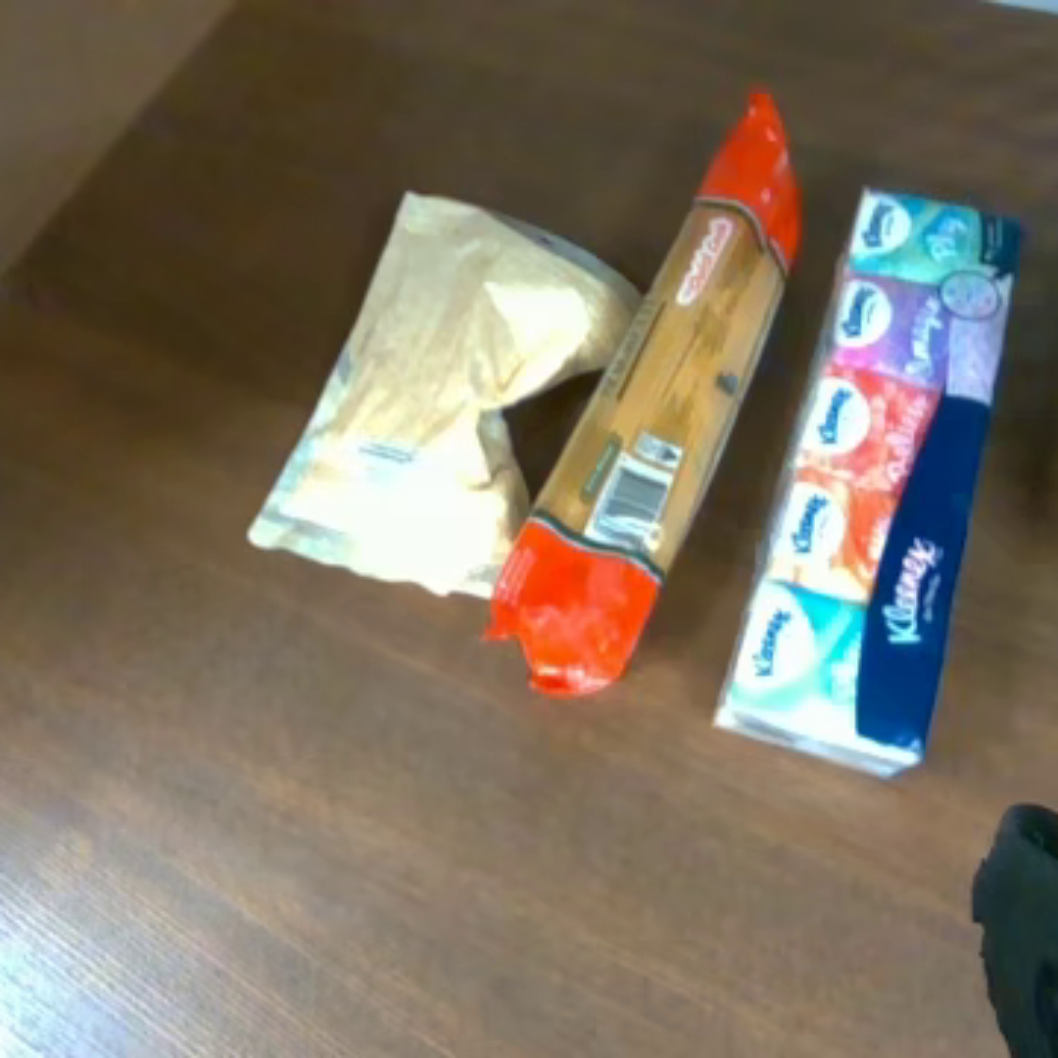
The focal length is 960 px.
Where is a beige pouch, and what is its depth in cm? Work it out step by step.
Position in the image: (498, 310)
Edge pixels: (370, 575), (531, 229)
Apparent span = √((531 − 370)² + (575 − 229)²) = 382 px
True span ≈ 19.6 cm
Depth = focal length × true span ÷ apparent span = 960 × 19.6 ÷ 382 = 49.3 cm
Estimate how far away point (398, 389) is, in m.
0.472
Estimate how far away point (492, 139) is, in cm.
58.3
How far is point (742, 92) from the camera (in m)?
0.574
